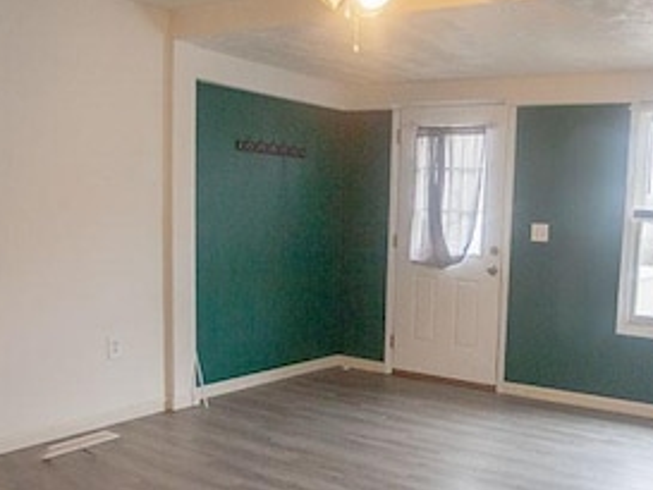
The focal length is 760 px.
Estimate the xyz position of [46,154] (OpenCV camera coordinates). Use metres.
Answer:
(-1.37, -0.44, 4.17)

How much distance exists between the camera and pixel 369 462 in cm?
379

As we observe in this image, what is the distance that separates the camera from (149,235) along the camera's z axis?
4.70 metres

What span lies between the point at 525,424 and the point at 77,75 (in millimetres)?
3153

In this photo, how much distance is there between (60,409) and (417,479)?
6.51 ft

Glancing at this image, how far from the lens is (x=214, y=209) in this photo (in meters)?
5.10

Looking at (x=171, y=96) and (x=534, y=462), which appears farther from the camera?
(x=171, y=96)

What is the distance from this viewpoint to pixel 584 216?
16.0 feet

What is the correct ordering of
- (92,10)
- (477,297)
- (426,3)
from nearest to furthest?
(426,3)
(92,10)
(477,297)

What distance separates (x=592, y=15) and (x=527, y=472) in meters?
2.20

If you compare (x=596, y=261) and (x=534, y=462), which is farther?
(x=596, y=261)

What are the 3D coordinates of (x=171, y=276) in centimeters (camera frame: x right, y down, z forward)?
(-90, 20, 480)

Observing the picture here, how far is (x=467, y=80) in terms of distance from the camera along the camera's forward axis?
5.35 meters

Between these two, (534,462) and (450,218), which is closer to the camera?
(534,462)

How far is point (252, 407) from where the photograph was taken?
485 centimetres

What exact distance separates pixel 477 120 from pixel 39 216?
2876mm

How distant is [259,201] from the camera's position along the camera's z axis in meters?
5.44

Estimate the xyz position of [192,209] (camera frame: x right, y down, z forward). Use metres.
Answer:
(-0.79, -0.20, 4.89)

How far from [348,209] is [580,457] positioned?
2986 mm

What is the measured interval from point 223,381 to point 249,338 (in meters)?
0.37

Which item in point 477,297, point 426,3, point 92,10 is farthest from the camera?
point 477,297

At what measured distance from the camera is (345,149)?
6132 mm

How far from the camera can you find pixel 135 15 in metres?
4.51
